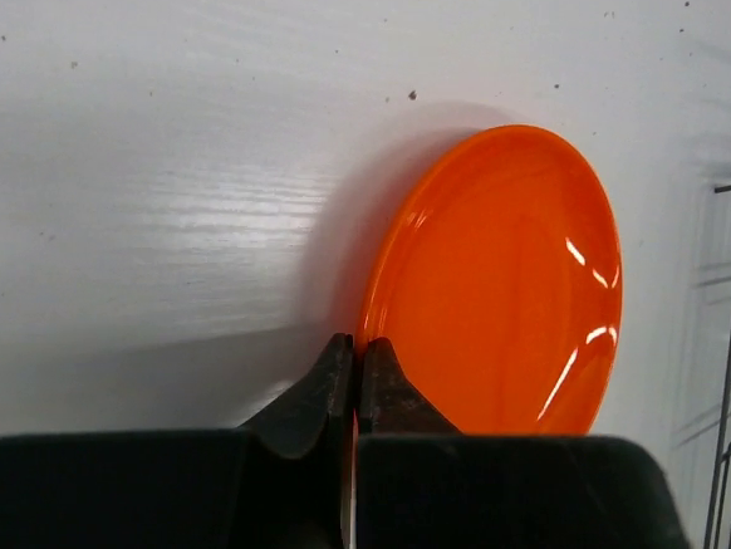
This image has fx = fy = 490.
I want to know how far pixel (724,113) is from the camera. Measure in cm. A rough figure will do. 27 centimeters
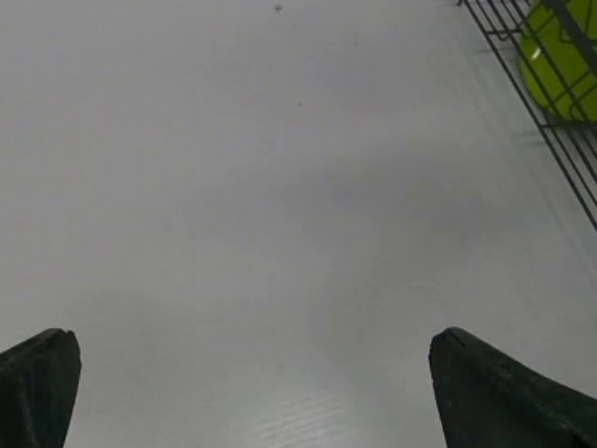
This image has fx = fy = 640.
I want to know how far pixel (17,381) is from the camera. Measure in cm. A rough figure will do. 11 centimeters
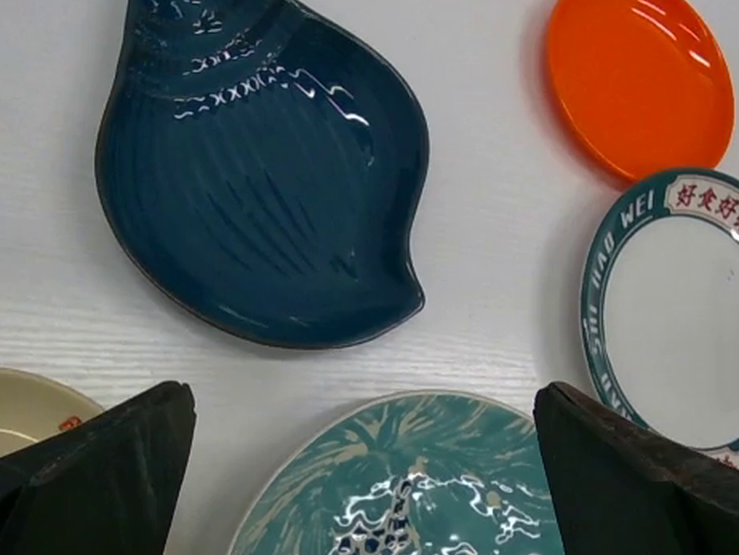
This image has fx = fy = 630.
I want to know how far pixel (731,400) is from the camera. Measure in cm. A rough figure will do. 38 centimeters
